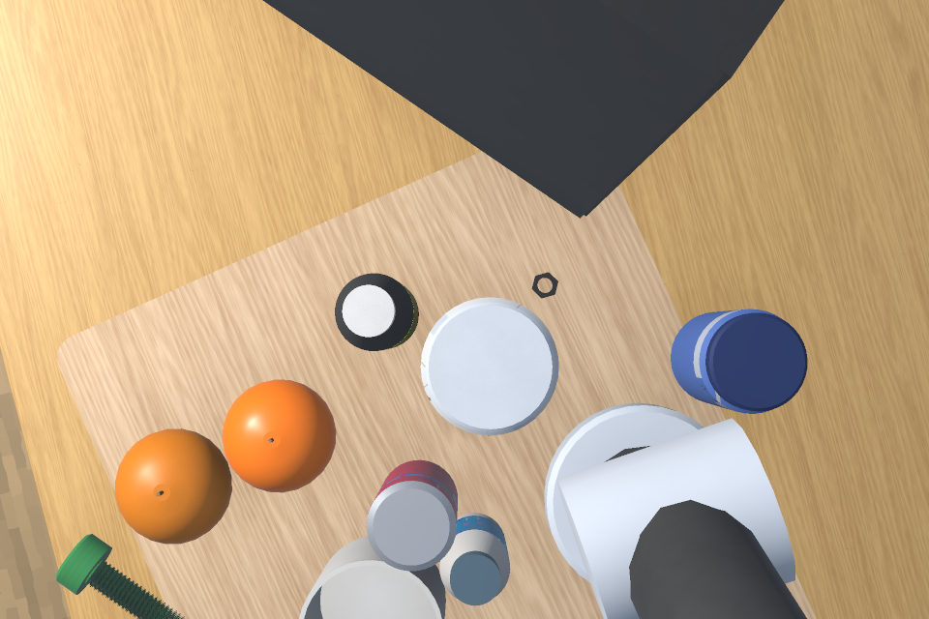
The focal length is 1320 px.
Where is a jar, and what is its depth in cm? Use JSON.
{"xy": [490, 366], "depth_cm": 80.3}
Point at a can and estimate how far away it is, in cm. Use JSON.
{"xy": [413, 516], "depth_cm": 76.9}
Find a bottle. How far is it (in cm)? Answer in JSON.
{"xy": [476, 560], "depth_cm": 77.3}
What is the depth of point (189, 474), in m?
0.84
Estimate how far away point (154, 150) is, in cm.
90.9
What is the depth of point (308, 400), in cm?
85.2
